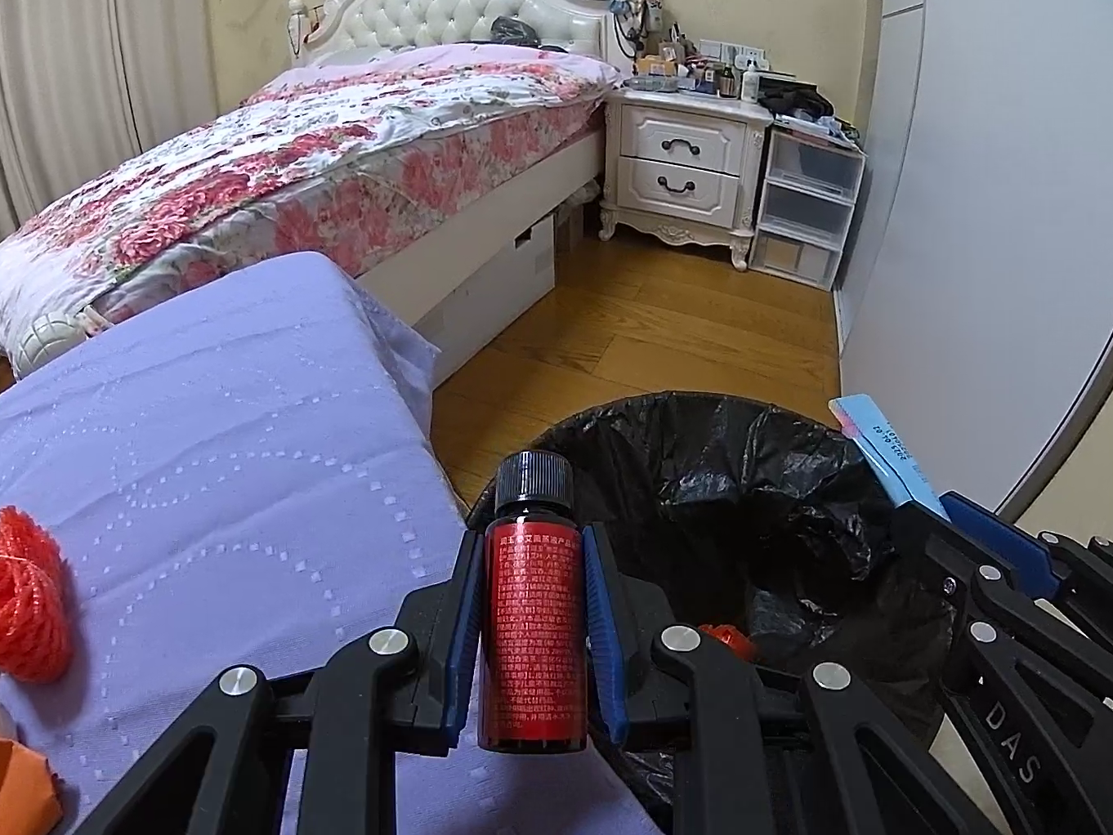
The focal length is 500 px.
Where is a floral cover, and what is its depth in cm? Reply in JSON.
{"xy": [329, 167], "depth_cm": 62.5}
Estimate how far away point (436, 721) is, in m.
0.062
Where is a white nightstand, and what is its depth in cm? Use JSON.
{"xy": [681, 167], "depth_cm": 140.4}
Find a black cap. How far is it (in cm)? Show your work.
Pixel: (534, 481)
Opposite edges: (495, 481), (572, 482)
Size in the image = √((572 − 495)² + (482 − 481)²) = 77 px
True size ≈ 1.8 cm
Depth = focal length × true size ÷ size in the image = 500 × 1.8 ÷ 77 = 11.7 cm
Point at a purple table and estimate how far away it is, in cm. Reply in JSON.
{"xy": [198, 461], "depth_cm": 18.2}
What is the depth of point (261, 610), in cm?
13.5
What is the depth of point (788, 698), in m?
0.065
